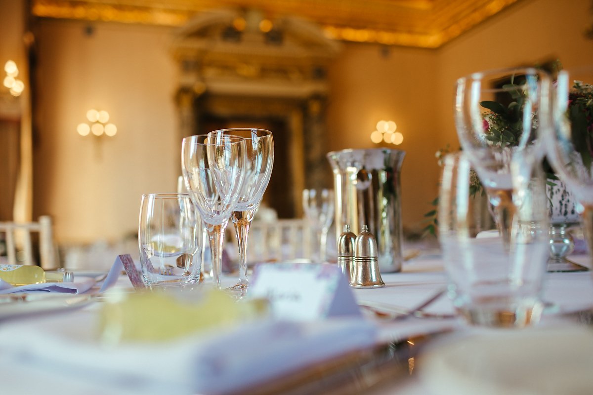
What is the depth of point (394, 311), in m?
0.479
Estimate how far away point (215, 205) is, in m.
0.674
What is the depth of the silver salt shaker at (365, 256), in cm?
76.7
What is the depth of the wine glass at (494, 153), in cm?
48.3
